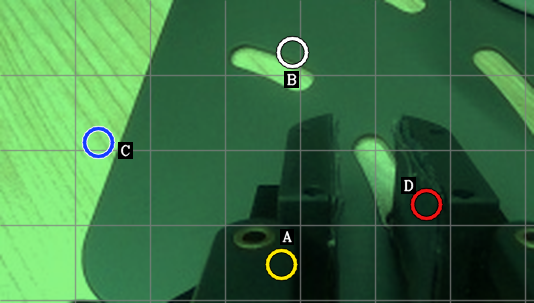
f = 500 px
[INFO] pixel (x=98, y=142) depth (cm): 13.4
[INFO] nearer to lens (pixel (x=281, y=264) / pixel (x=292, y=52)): pixel (x=281, y=264)
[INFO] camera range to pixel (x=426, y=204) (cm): 7.3
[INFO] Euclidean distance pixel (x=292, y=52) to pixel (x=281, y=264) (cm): 8.4
